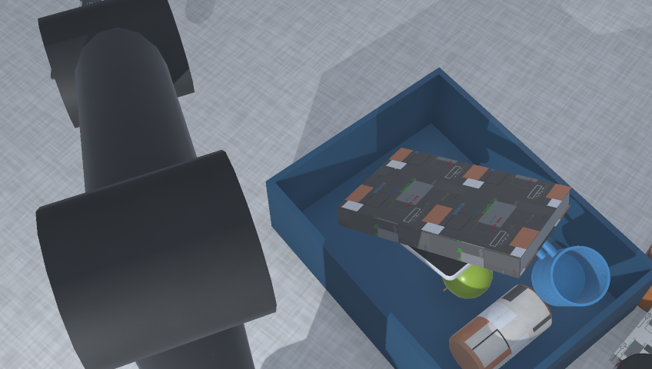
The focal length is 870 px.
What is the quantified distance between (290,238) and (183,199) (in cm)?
74.3

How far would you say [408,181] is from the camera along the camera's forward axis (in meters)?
1.11

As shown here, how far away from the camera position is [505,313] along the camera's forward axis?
1081 millimetres

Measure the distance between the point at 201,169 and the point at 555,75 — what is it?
39.77 inches

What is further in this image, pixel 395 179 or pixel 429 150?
pixel 429 150

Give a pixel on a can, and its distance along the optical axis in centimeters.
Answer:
[501,330], 106.9 centimeters

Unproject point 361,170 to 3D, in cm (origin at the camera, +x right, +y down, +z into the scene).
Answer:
(5.2, -2.1, 126.9)

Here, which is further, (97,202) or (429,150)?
(429,150)

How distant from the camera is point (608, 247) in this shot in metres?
1.11

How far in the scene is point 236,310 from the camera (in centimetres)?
45.3

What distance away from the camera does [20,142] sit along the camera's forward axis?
4.286ft

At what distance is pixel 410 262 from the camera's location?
119.1 centimetres

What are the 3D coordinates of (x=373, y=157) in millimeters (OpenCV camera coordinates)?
(68, -39, 1264)

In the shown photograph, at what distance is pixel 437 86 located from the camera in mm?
1234

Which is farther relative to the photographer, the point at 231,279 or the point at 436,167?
the point at 436,167

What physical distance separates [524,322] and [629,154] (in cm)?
35.7

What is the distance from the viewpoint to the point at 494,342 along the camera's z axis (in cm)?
106.2

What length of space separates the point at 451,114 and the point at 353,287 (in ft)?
1.06
